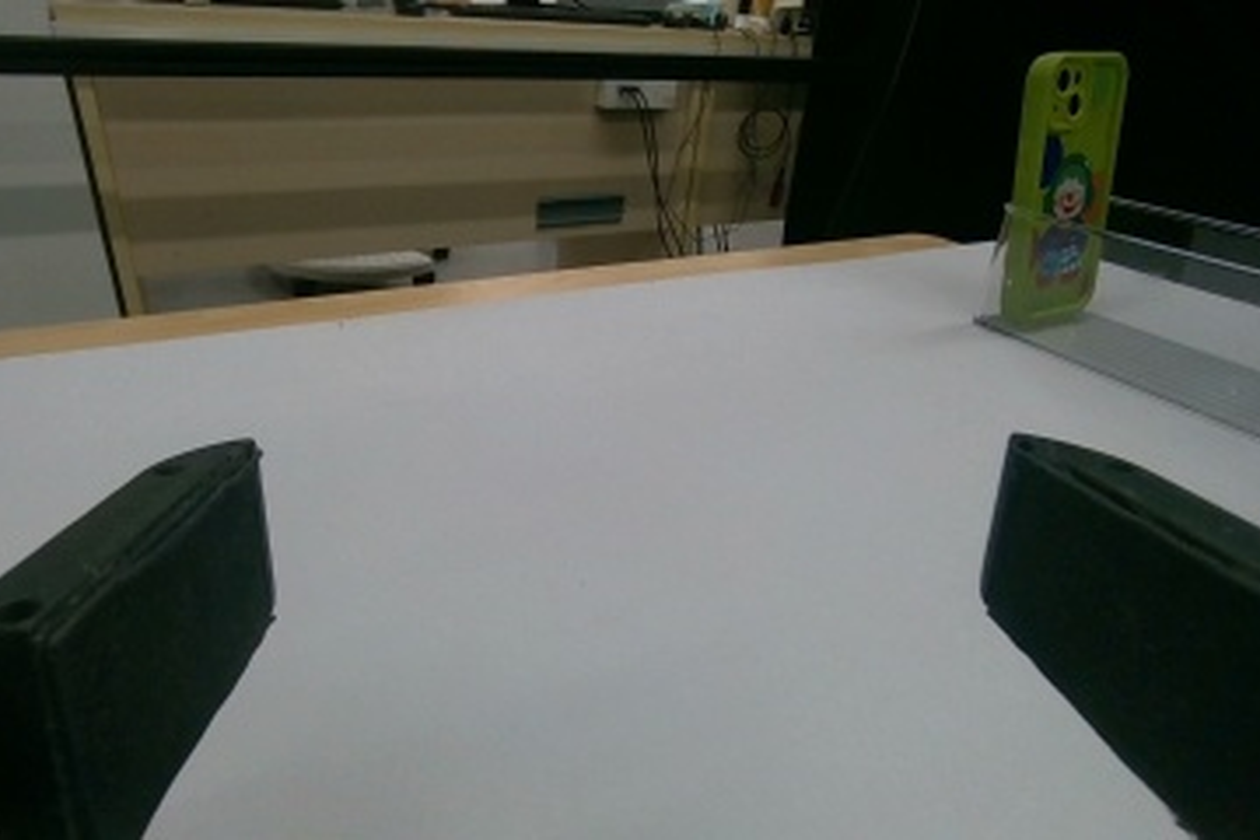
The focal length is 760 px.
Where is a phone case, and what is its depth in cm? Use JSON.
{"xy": [1072, 78], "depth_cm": 41.4}
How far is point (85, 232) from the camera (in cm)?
122.8
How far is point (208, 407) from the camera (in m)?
0.324
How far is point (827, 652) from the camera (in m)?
0.218
